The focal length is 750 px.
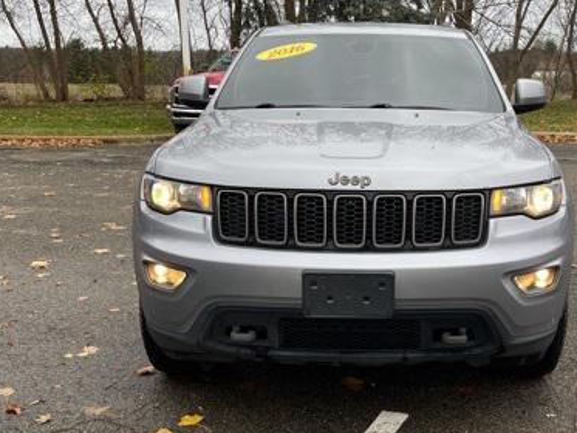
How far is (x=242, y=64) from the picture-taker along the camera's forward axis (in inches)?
184

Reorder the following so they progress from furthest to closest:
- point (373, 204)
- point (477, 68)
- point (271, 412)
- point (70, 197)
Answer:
1. point (70, 197)
2. point (477, 68)
3. point (271, 412)
4. point (373, 204)

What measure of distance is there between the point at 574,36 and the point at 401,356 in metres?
49.8

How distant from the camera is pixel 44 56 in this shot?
33314 mm

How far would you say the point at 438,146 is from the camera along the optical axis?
3.17 meters

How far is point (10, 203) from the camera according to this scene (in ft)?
28.8

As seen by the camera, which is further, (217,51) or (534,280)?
(217,51)

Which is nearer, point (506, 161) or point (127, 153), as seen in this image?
point (506, 161)

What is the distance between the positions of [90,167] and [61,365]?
26.1 ft

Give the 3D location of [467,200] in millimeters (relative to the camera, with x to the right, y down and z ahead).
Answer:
(703, -64, 2883)

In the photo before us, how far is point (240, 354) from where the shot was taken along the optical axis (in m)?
2.96

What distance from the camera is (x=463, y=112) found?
3.94 metres

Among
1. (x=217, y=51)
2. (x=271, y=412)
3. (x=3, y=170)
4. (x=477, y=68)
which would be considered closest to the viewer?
(x=271, y=412)

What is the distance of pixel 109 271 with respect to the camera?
5812 millimetres

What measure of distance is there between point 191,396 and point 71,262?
2.87 metres

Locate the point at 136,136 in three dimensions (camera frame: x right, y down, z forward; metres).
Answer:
(-2.97, -1.57, 15.31)

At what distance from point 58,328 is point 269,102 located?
6.08 feet

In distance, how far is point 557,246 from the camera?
2.95 m

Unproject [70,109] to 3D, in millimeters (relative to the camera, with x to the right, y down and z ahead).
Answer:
(-6646, -3284, 24031)

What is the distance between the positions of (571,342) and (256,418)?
1.93 meters

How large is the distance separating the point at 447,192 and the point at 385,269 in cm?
40

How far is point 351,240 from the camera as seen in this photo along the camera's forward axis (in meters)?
2.89
